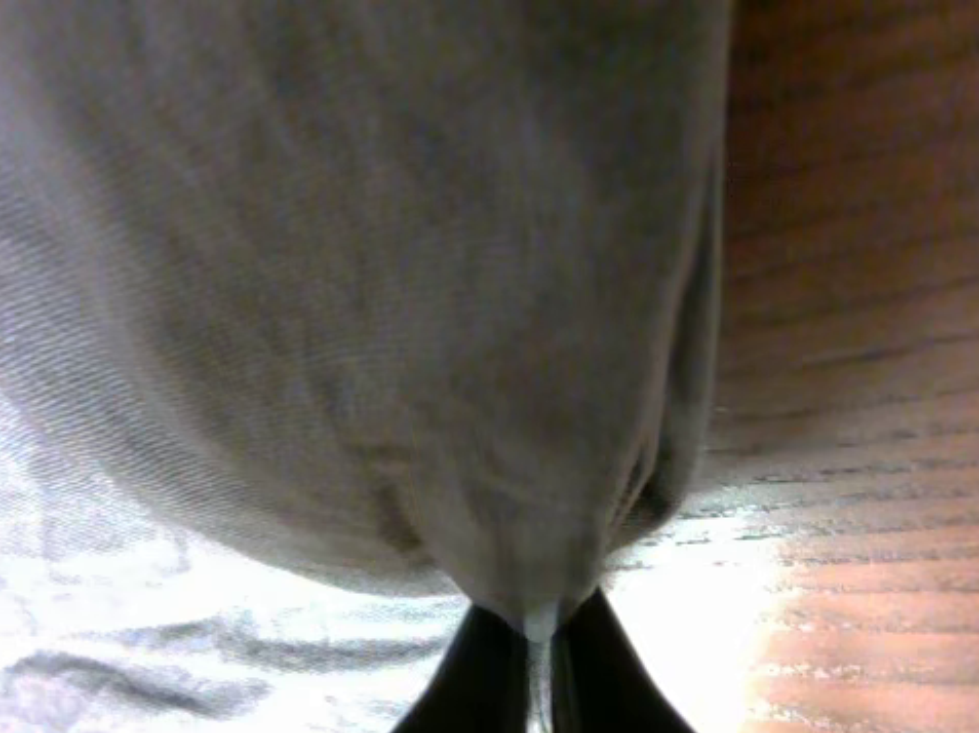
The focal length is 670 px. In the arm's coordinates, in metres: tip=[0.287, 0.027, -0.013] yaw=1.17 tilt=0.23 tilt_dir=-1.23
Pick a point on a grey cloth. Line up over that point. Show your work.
Grey cloth: at (300, 237)
Going straight down, the gripper lands at: (535, 597)
Gap right in the image ≈ -0.022 m
Gap up in the image ≈ 0.056 m
Image right, in the arm's axes = (cos(yaw), sin(yaw)) = (cos(1.17), sin(1.17)) = (0.390, 0.921)
Image up, in the arm's axes = (-sin(yaw), cos(yaw)) = (-0.921, 0.390)
Move = gap right × image right + gap up × image up = -0.022 × (0.390, 0.921) + 0.056 × (-0.921, 0.390) = (-0.060, 0.002) m
Goal = tip + move = (0.287, 0.027) + (-0.060, 0.002) = (0.227, 0.029) m
Length of the move = √((-0.060)² + 0.002²) = 0.060 m
Already lined up (within 0.02 m)? 0.060 ≥ 0.02, so no
